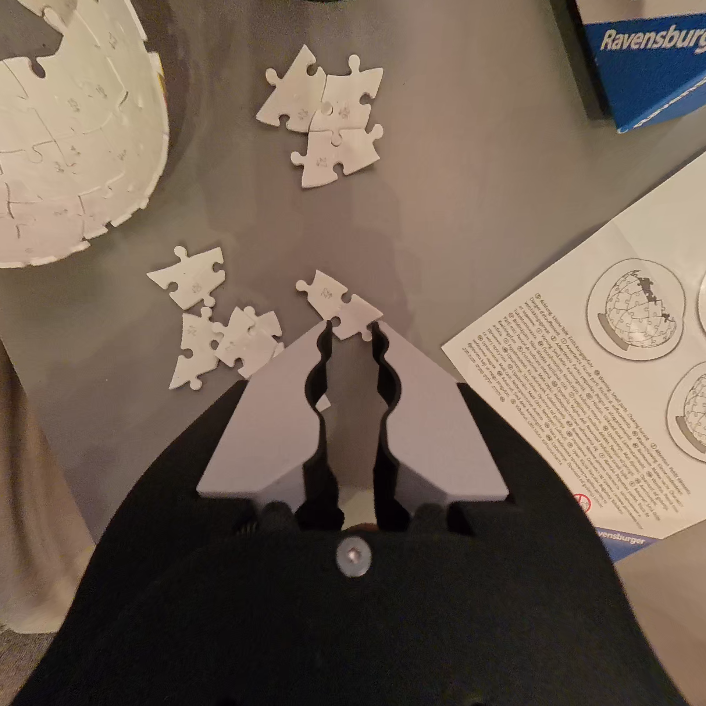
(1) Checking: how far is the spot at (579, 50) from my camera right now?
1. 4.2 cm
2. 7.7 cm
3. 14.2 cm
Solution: 3.
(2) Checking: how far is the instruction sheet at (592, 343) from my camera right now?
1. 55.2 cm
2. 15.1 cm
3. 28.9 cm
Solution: 2.
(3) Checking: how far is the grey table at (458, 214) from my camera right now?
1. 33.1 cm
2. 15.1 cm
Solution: 2.
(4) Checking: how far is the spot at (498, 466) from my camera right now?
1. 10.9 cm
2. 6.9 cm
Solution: 2.
